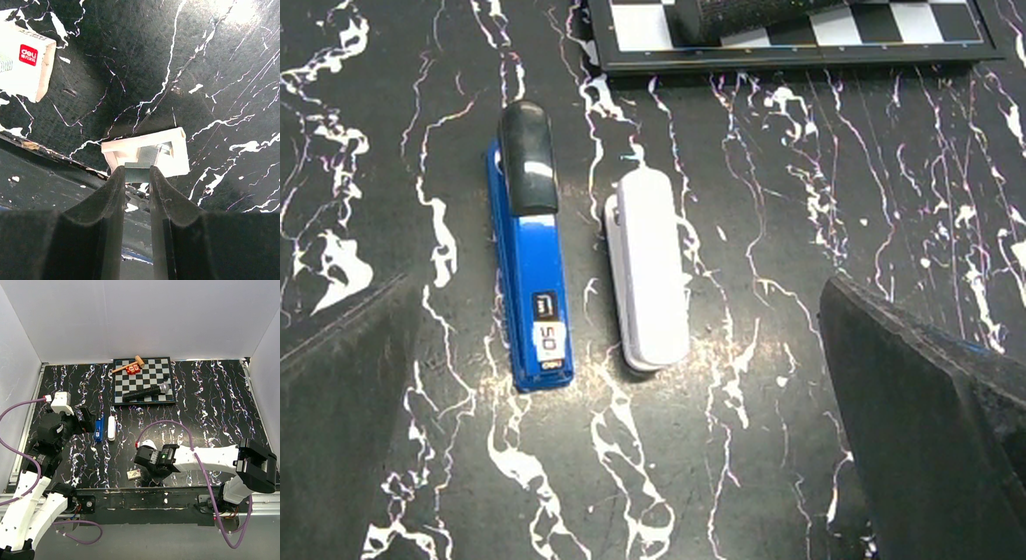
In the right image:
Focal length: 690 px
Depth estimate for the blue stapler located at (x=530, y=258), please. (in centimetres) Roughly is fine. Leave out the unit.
35
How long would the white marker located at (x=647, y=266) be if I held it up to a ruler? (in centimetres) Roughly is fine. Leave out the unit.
11
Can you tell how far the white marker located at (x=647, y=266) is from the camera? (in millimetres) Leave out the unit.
362
